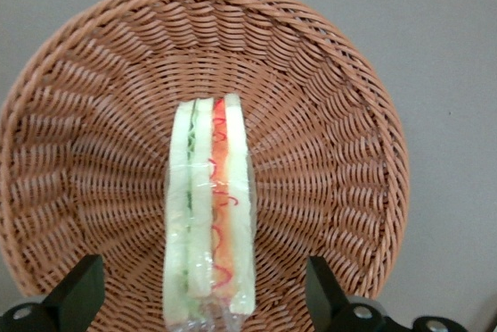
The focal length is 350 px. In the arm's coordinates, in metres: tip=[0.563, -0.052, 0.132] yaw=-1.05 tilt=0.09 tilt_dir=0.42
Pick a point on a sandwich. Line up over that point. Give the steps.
Sandwich: at (210, 218)
Where the gripper would land: (209, 246)
Offset right in the image ≈ 0.000 m
Offset up in the image ≈ 0.013 m
Image right, in the arm's axes = (cos(yaw), sin(yaw)) = (cos(-1.05), sin(-1.05)) = (0.498, -0.867)
Image up, in the arm's axes = (-sin(yaw), cos(yaw)) = (0.867, 0.498)
Move = offset right · image right + offset up · image up = 0.000 · (0.498, -0.867) + 0.013 · (0.867, 0.498) = (0.011, 0.006) m
Target = tip + move = (0.563, -0.052) + (0.011, 0.006) = (0.574, -0.046) m
Length of the move = √(0.011² + 0.006²) = 0.013 m
Lined up to begin with (within 0.02 m)? 0.013 < 0.02, so yes
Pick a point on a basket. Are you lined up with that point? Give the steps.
Basket: at (80, 156)
Where the gripper would land: (209, 246)
Offset right in the image ≈ -0.110 m
Offset up in the image ≈ 0.040 m
Image right, in the arm's axes = (cos(yaw), sin(yaw)) = (cos(-1.05), sin(-1.05)) = (0.498, -0.867)
Image up, in the arm's axes = (-sin(yaw), cos(yaw)) = (0.867, 0.498)
Move = offset right · image right + offset up · image up = -0.110 · (0.498, -0.867) + 0.040 · (0.867, 0.498) = (-0.020, 0.115) m
Target = tip + move = (0.563, -0.052) + (-0.020, 0.115) = (0.543, 0.063) m
Length of the move = √((-0.020)² + 0.115²) = 0.117 m
Lined up (within 0.02 m)? 0.117 ≥ 0.02, so no
